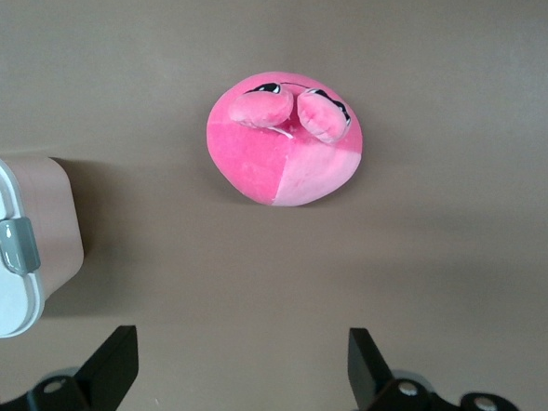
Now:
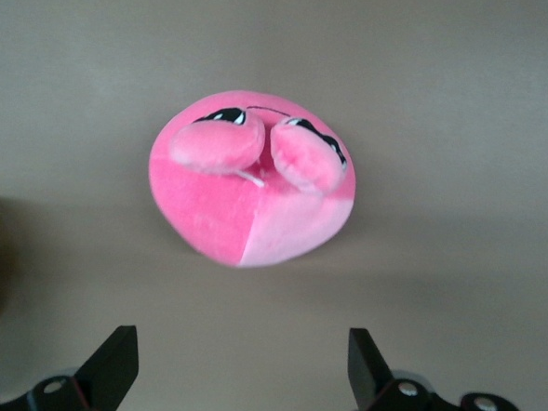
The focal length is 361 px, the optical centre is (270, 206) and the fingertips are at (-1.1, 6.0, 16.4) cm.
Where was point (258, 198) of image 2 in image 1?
[288, 146]
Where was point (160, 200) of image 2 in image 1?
[215, 155]
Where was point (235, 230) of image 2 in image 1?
[272, 172]
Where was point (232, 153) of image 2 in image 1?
[272, 112]
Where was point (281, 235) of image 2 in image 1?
[305, 176]
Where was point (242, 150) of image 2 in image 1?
[279, 109]
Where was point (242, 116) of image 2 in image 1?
[277, 88]
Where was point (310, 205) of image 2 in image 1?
[326, 154]
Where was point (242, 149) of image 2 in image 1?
[279, 109]
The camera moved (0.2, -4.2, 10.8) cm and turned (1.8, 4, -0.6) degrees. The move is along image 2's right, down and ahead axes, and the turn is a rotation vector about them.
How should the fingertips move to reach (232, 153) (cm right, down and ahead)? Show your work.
In image 1: (272, 112)
Lens distortion: small
Without the rotation = (272, 112) rotated by (-1.8, -4, 0.6) degrees = (248, 124)
Parallax in y = 124 - 153 = -29 px
Pixels from centre = 124 - 206 = -82 px
Depth = (focal length × move down - pixels from centre × move ahead) / parallax = (361 × (-4.2) - (-82) × 10.8) / (-29) = (-1516.2 - (-885.6)) / (-29) = -630.6 / (-29) = 21.7 cm
Right of the camera = (x - centre x) × depth / focal length = (232 - 270) × 21.7 / 361 = -2.3 cm
Down from the camera = (y - centre y) × depth / focal length = (153 - 206) × 21.7 / 361 = -3.2 cm
From the fingertips = (right, down, depth) - fingertips = (-2.3, -3.2, 21.7) - (-1.1, 6.0, 16.4) = (-1.2, -9.2, 5.3) cm
Is that point where the fingertips would close? no
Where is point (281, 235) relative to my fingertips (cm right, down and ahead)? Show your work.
In image 1: (305, 176)
Lens distortion: small
Without the rotation = (305, 176) rotated by (-1.8, -4, 0.6) degrees = (280, 188)
Parallax in y = 188 - 235 = -47 px
Pixels from centre = 188 - 206 = -18 px
Depth = (focal length × move down - pixels from centre × move ahead) / parallax = (361 × (-4.2) - (-18) × 10.8) / (-47) = (-1516.2 - (-194.4)) / (-47) = -1321.8 / (-47) = 28.1 cm
Right of the camera = (x - centre x) × depth / focal length = (281 - 270) × 28.1 / 361 = 0.9 cm
Down from the camera = (y - centre y) × depth / focal length = (235 - 206) × 28.1 / 361 = 2.3 cm
From the fingertips = (right, down, depth) - fingertips = (0.9, 2.3, 28.1) - (-1.1, 6.0, 16.4) = (2.0, -3.7, 11.7) cm
Is that point where the fingertips would close? no
